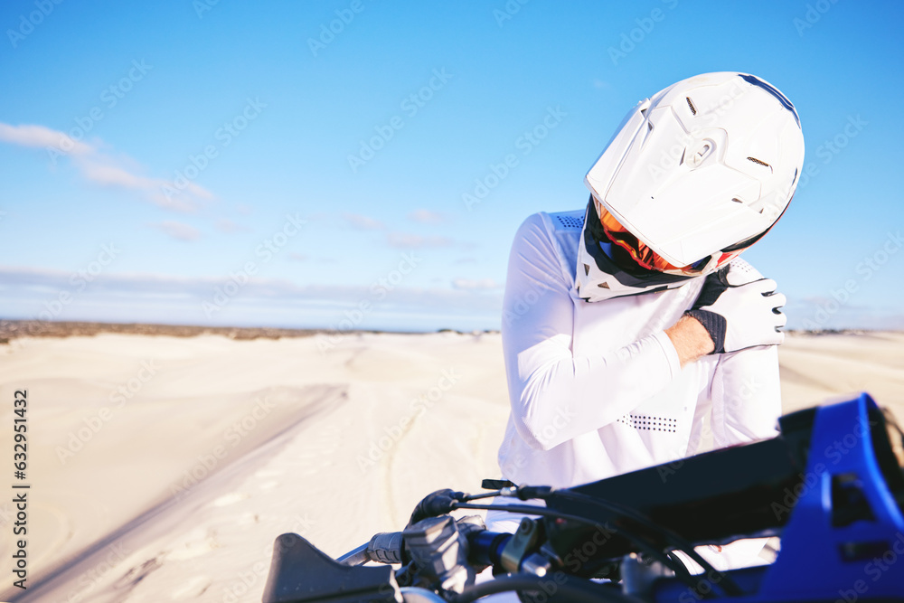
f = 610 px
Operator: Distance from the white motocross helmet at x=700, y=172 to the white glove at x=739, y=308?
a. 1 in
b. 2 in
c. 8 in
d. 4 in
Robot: c
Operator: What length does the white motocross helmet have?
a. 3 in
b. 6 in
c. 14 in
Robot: c
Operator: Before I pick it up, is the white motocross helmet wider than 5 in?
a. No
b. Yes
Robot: b
